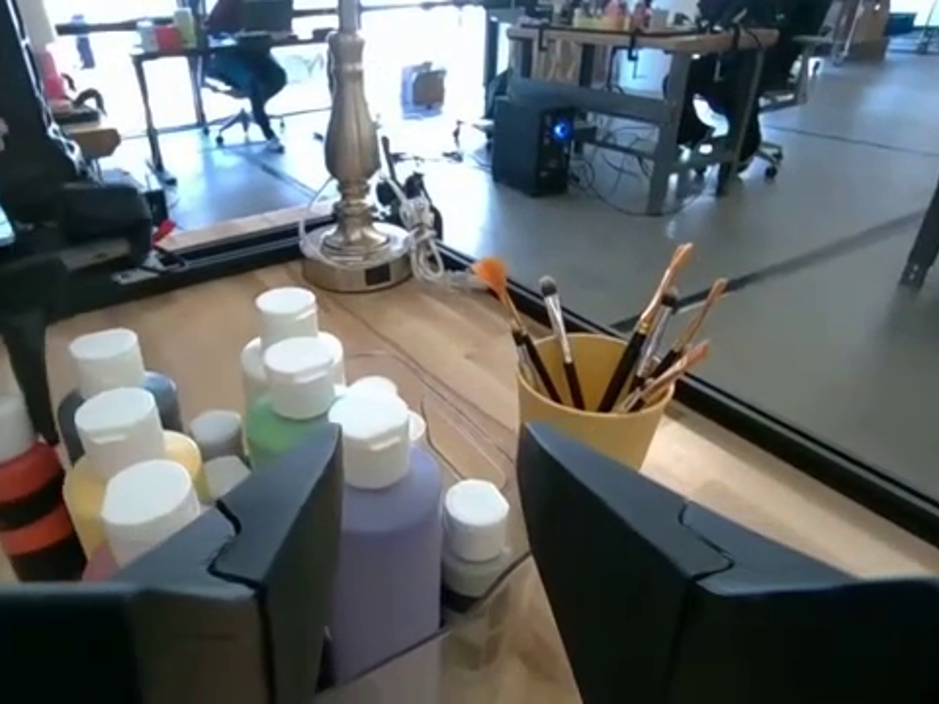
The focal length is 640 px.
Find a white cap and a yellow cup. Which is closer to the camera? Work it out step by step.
White cap: pixel (116, 417), depth ~ 21.6 cm
Yellow cup: pixel (615, 433), depth ~ 31.3 cm
Depths: 21.6 < 31.3
Closer to the camera: white cap
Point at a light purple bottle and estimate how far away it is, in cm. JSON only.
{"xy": [384, 609], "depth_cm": 22.4}
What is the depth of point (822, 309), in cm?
225.6
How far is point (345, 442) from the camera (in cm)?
20.6
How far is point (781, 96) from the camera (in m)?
3.510
